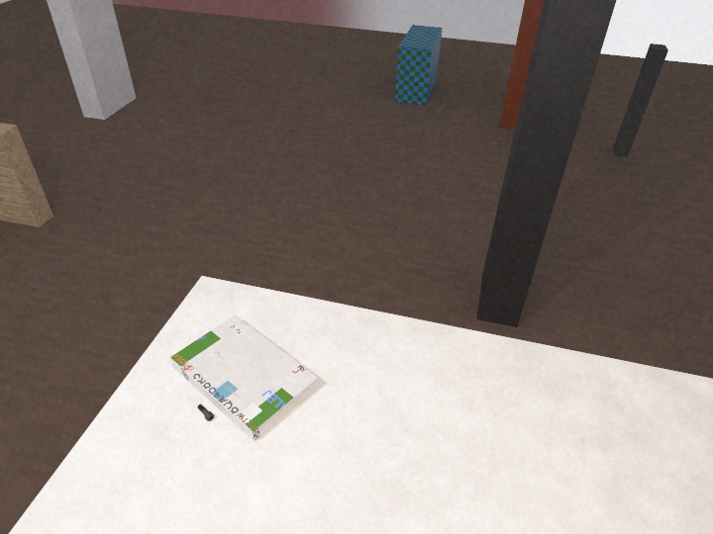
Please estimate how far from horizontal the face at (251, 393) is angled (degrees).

0 deg

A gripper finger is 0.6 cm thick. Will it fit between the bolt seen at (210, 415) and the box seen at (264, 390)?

yes

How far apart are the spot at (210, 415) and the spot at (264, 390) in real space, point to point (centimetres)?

8.4 cm

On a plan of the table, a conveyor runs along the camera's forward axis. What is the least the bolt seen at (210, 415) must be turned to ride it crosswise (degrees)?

44 deg

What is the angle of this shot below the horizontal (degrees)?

40 deg

